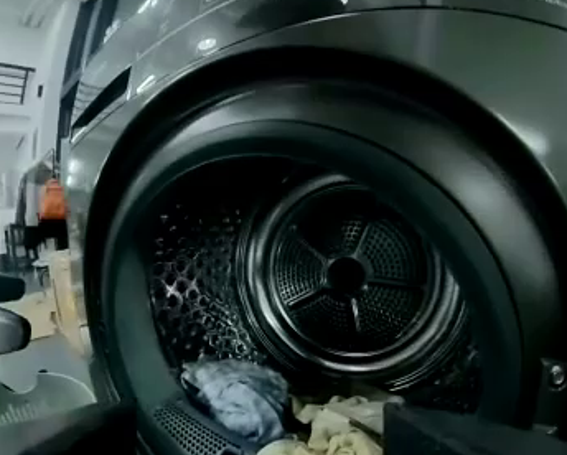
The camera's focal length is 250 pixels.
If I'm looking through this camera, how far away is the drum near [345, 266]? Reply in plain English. The drum near [345, 266] has a depth from the camera of 0.596 metres.
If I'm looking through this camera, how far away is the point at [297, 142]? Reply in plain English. The point at [297, 142] has a depth from the camera of 0.145 metres.
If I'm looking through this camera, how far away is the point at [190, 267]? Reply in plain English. The point at [190, 267] has a depth from the camera of 0.496 metres.
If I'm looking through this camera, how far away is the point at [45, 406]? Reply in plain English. The point at [45, 406] has a depth from the camera of 0.304 metres.
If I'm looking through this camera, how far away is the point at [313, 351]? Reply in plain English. The point at [313, 351] has a depth from the camera of 0.612 metres.
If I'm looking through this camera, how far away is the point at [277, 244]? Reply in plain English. The point at [277, 244] has a depth from the camera of 0.678 metres.
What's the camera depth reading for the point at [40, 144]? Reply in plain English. The estimated depth of the point at [40, 144] from the camera is 2.714 metres.
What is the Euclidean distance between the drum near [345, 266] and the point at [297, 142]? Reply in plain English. The straight-line distance between the drum near [345, 266] and the point at [297, 142] is 0.493 metres.
